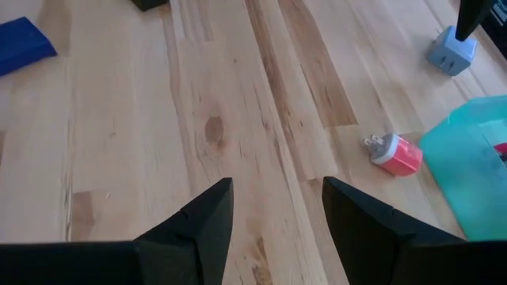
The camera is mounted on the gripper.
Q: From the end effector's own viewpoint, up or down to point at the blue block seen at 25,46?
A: Up
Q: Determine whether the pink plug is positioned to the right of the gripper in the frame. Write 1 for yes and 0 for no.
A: 1
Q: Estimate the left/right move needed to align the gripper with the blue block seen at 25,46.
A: 201 millimetres left
